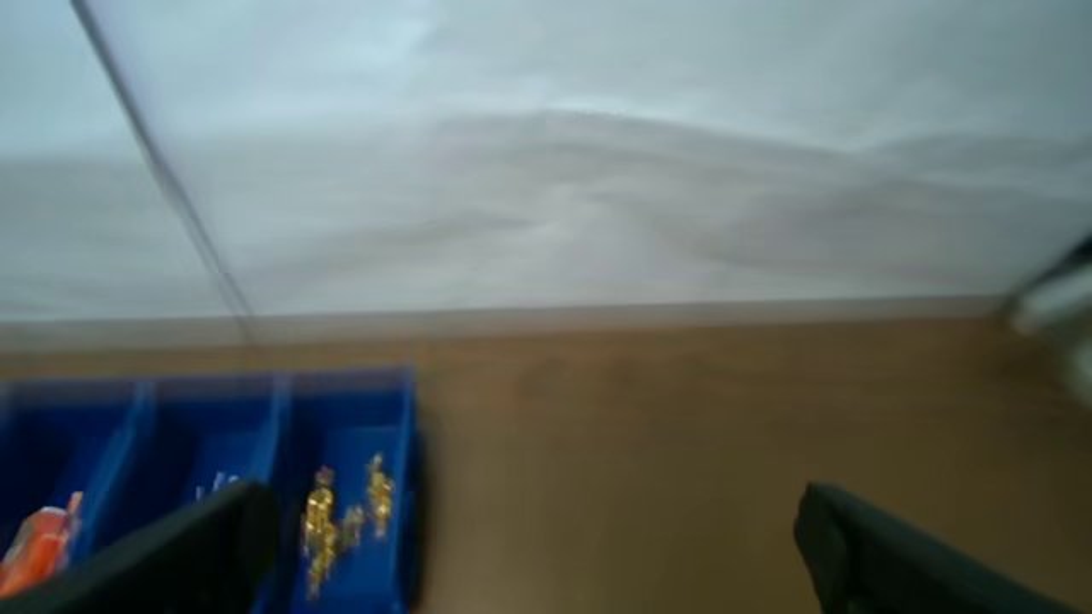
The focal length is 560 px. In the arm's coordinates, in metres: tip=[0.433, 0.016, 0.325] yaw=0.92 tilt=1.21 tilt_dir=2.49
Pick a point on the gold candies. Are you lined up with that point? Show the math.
Gold candies: at (323, 510)
Spot straight below the gripper: below the picture
Error right in the picture: about -0.164 m
Error up in the picture: about 0.116 m
Picture right, in the arm's axes = (cos(yaw), sin(yaw)) = (cos(0.92), sin(0.92)) = (0.606, 0.796)
Picture up, in the arm's axes = (-sin(yaw), cos(yaw)) = (-0.796, 0.606)
Move = error right * picture right + error up * picture up = -0.164 * (0.606, 0.796) + 0.116 * (-0.796, 0.606) = (-0.192, -0.060) m
Goal = tip + move = (0.433, 0.016) + (-0.192, -0.060) = (0.241, -0.044) m
Length of the move = sqrt((-0.192)^2 + (-0.060)^2) = 0.201 m
Lined up (within 0.02 m)? 0.201 >= 0.02, so no
